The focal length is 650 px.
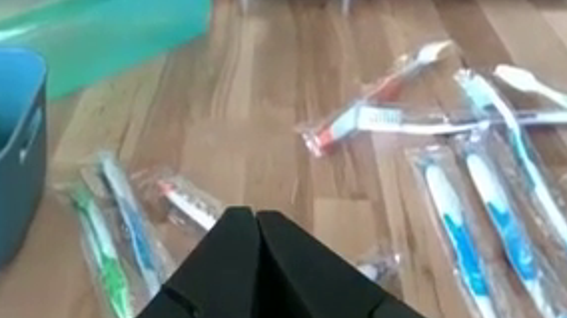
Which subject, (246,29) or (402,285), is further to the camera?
(246,29)

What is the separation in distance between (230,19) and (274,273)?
0.564 meters

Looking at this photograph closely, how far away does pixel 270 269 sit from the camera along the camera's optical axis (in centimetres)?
8.7

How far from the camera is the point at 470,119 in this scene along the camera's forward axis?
48.9 centimetres

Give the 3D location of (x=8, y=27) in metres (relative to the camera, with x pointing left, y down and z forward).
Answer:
(0.267, -0.128, 0.596)

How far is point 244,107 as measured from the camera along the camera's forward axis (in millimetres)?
501

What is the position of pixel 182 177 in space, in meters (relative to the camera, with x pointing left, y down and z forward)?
(0.067, 0.012, 0.419)

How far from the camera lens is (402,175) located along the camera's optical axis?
1.442 ft

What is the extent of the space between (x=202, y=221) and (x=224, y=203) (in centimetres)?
2.8

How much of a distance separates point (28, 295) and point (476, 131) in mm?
315

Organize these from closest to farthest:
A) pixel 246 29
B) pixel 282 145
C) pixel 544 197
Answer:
pixel 544 197
pixel 282 145
pixel 246 29

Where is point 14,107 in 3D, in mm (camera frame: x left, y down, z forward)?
(179, -34, 410)

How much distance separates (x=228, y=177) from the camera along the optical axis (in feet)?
1.405

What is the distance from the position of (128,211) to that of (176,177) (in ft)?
0.150

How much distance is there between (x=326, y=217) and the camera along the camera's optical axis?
1.319ft

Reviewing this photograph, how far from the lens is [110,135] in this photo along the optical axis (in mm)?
462

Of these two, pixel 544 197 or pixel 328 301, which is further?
pixel 544 197

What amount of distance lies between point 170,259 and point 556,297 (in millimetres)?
203

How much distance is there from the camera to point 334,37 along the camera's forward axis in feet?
1.984

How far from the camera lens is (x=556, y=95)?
0.495 metres

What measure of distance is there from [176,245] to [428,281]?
140 millimetres

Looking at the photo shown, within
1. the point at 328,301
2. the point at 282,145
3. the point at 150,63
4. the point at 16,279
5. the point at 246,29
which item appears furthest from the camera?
the point at 246,29

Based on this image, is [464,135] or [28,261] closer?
[28,261]
